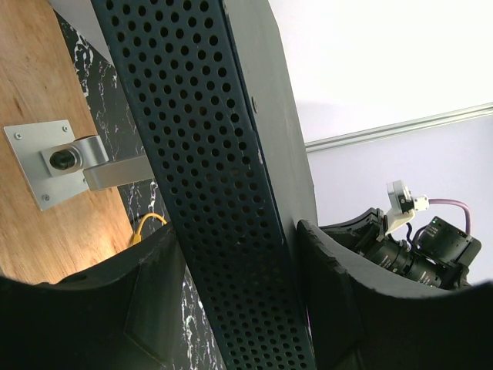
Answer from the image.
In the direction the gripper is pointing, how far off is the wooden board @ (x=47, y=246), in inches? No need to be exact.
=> Around 4 in to go.
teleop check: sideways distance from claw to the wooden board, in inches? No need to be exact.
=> From here, 9 in left.
